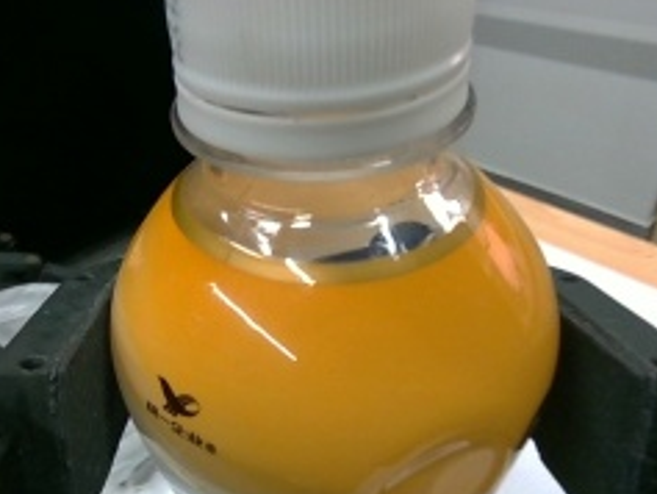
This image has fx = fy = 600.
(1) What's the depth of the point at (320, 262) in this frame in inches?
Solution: 2.6 inches
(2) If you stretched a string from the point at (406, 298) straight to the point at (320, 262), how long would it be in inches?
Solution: 0.4 inches
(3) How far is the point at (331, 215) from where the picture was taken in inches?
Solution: 2.6 inches
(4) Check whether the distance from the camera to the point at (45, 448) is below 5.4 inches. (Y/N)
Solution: Y
